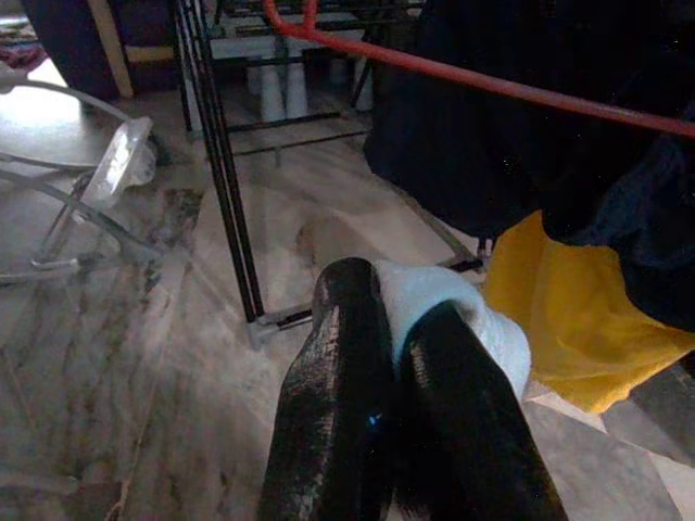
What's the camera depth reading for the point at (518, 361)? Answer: Its depth is about 0.096 metres.
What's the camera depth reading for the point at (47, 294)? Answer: Its depth is about 0.899 metres.
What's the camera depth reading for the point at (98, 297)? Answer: Its depth is about 0.906 metres.
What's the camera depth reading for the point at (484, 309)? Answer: Its depth is about 0.084 metres.
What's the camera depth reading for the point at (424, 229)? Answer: Its depth is about 1.146 metres.
